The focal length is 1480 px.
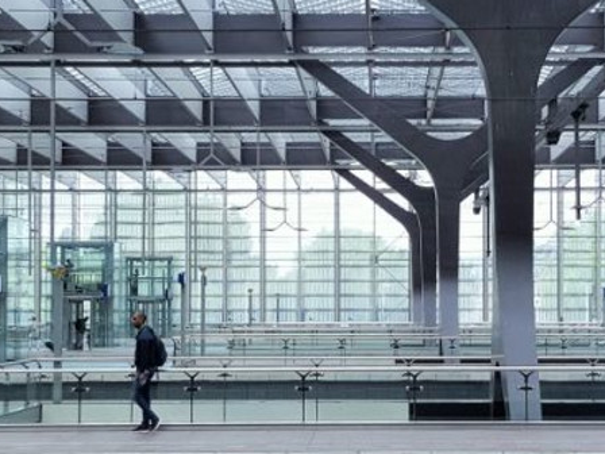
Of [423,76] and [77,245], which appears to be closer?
[423,76]

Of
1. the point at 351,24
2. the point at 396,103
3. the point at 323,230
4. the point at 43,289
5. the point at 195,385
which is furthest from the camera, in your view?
the point at 323,230

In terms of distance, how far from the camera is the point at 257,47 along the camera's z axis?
96.4 ft

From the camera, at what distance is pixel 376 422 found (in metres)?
18.9

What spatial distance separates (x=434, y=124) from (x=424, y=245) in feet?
16.4

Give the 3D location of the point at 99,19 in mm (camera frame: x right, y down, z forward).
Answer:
(-3863, -3964, 28845)

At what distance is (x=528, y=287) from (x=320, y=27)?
9.35 meters

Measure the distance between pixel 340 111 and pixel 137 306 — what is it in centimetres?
1297

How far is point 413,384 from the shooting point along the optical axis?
1946 centimetres

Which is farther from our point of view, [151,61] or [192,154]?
[192,154]

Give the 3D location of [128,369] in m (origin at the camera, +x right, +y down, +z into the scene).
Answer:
(-2.35, 1.94, 20.55)

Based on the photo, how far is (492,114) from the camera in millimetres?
20455

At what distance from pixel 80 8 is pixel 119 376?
1078 centimetres

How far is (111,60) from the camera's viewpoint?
30.9 metres

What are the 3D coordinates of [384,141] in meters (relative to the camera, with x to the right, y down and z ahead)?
(2.85, -2.99, 51.74)

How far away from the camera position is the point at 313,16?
2891 centimetres

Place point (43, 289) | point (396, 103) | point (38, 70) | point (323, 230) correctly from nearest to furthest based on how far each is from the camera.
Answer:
point (38, 70)
point (396, 103)
point (43, 289)
point (323, 230)

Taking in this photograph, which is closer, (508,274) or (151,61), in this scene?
(508,274)

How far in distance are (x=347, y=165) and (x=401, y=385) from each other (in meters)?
34.6

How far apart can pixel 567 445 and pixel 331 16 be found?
47.2ft

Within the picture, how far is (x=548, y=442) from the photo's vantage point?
54.5 ft

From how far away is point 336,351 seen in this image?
32.2m

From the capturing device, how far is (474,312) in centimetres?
7110
